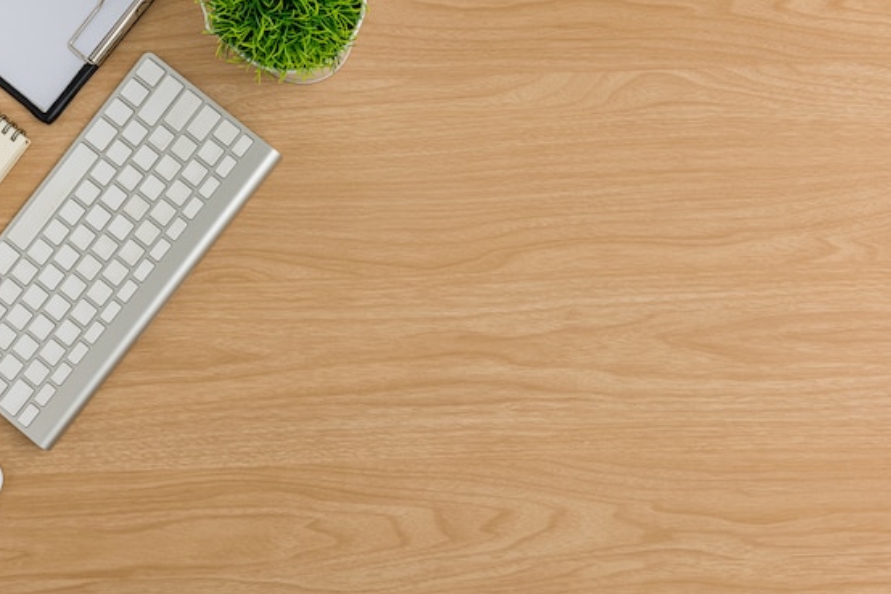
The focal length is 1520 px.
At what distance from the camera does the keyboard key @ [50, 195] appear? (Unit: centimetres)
Its depth is about 114.7 cm.
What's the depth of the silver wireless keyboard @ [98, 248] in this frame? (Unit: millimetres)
It's 1145 mm away.
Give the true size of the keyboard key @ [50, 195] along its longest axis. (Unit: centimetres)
Roughly 9.2 cm at its longest.
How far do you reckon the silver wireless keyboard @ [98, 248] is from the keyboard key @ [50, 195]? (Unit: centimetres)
Approximately 5.4 cm.
